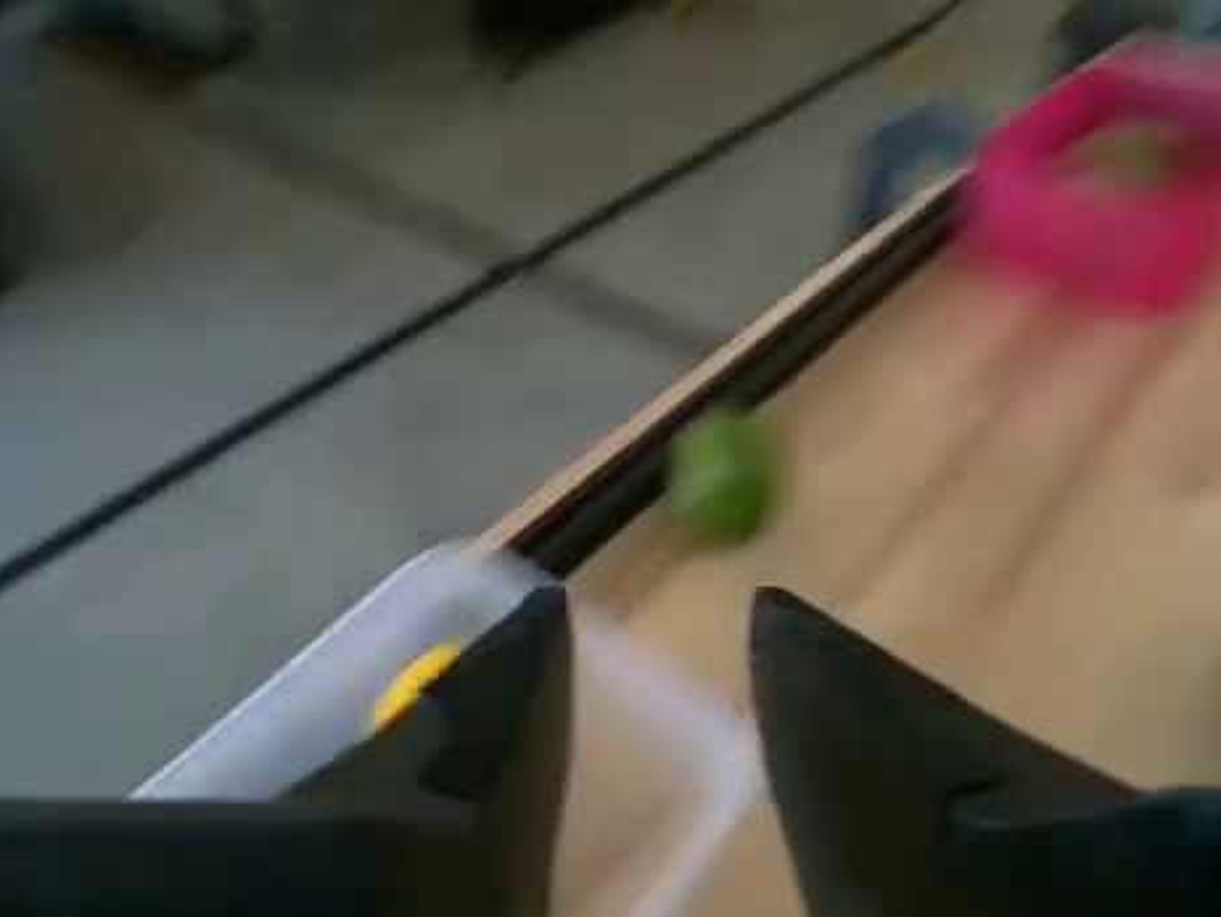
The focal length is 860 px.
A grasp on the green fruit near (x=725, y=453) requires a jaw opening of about 0.043 meters.
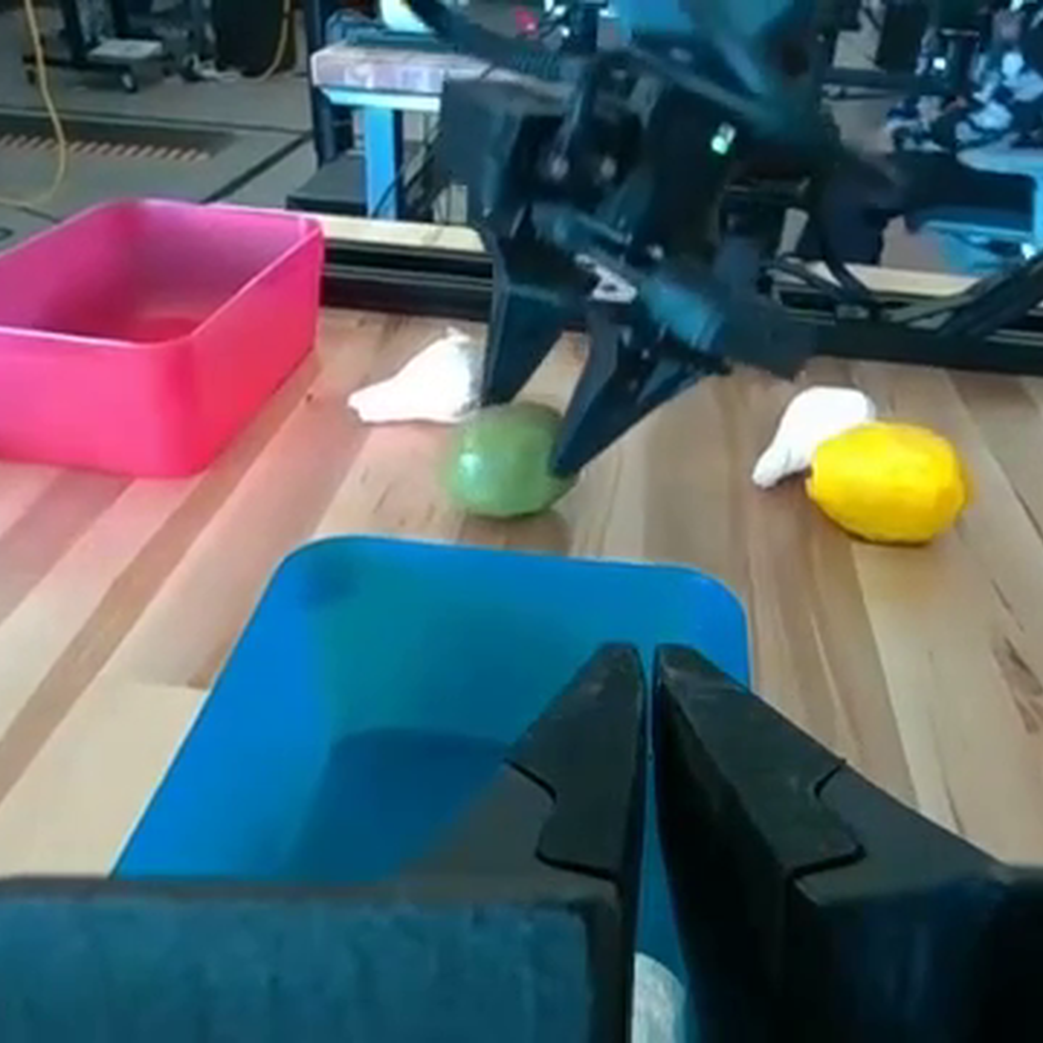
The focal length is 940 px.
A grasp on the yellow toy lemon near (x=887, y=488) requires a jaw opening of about 0.062 meters.
